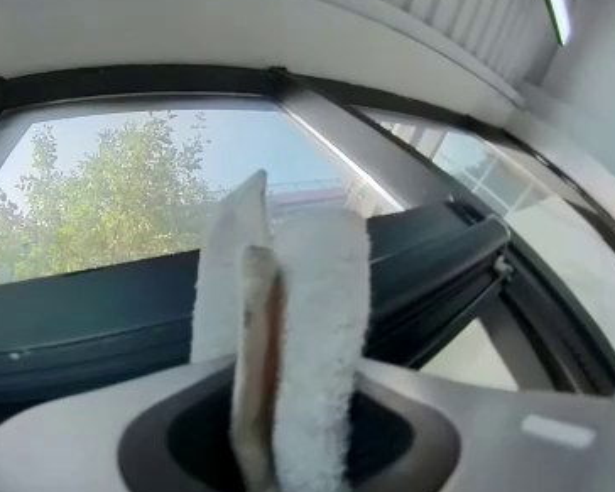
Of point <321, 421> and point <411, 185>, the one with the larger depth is point <411, 185>.
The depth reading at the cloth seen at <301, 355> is 8.4 cm.
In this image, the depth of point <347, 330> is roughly 8.8 cm.
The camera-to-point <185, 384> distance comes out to 6.9 cm.
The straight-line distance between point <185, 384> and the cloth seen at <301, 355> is 3.9 cm.
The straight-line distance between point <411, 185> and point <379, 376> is 42.2 cm.
